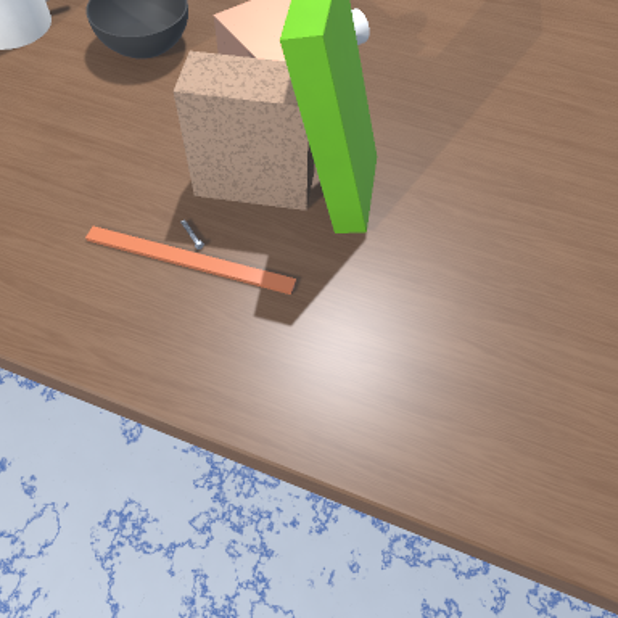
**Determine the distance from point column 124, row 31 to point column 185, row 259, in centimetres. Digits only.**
30.2

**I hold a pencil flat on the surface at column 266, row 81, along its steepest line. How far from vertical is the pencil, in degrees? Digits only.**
90

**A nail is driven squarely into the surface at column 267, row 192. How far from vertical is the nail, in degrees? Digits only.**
90

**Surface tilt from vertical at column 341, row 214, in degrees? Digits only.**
0

